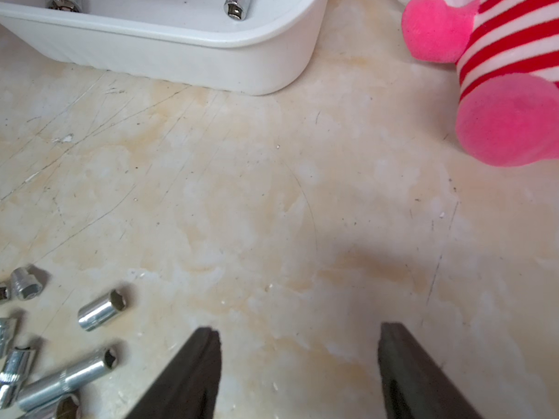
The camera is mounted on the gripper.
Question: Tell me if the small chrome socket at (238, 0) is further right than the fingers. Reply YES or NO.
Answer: NO

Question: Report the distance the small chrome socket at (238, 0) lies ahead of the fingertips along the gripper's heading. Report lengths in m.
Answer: roughly 0.196 meters

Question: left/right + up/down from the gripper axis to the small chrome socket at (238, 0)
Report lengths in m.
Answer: 0.043 meters left; 0.093 meters up

